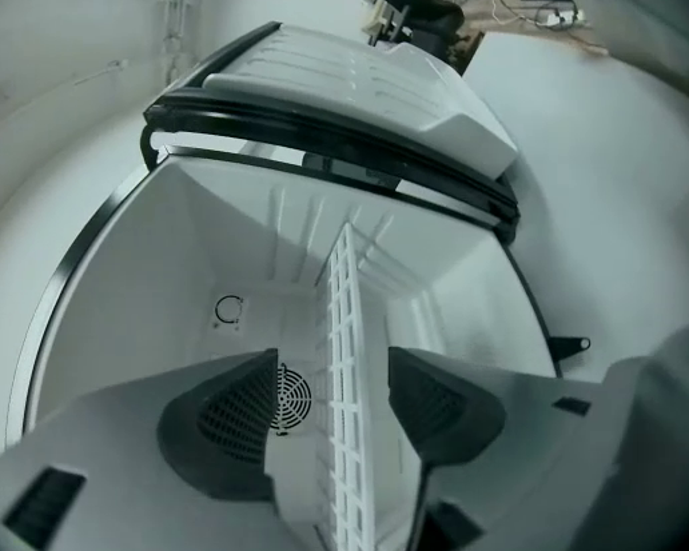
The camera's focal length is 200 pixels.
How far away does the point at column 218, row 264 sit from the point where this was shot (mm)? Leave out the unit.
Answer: 269
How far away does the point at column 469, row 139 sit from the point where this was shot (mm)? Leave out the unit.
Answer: 173
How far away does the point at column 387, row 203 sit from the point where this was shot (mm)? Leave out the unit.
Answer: 201
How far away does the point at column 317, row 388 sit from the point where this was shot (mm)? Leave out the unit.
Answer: 272
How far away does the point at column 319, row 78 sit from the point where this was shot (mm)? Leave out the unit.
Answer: 175
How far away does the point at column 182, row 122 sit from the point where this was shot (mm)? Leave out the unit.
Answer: 108
